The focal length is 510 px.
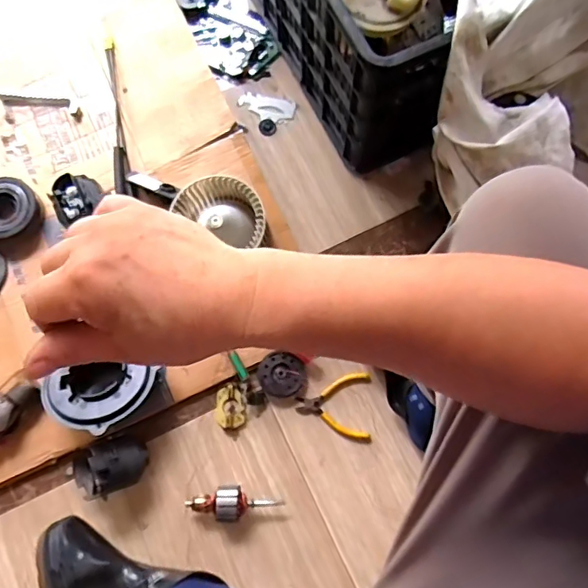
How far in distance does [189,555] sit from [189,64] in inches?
30.57

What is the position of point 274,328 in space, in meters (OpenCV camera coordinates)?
(-0.010, 0.018, 0.260)

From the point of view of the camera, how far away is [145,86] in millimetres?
883

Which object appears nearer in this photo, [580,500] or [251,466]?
[580,500]

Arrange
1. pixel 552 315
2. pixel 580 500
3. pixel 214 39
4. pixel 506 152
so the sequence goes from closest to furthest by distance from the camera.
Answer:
pixel 552 315, pixel 580 500, pixel 506 152, pixel 214 39

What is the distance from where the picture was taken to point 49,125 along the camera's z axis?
0.89 m

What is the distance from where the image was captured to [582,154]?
855 millimetres

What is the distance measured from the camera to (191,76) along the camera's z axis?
0.86 m

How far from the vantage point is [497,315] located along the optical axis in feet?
0.85

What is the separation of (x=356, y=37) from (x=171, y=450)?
61.6 centimetres

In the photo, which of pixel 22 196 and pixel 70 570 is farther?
pixel 22 196

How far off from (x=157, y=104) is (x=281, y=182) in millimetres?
250

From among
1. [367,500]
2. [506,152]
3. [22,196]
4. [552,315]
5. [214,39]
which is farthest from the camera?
[214,39]

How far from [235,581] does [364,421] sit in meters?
0.29

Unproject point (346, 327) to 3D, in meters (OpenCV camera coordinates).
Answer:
(0.027, 0.017, 0.260)

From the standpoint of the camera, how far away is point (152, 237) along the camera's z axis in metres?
0.26

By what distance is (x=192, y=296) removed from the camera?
9.87 inches

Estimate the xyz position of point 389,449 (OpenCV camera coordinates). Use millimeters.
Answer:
(144, 234, 772)

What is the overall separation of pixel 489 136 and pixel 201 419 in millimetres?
559

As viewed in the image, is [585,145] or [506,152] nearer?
[506,152]

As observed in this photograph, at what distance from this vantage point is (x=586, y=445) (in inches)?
13.18

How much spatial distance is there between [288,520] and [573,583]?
0.46 meters

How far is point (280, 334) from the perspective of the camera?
0.26 meters
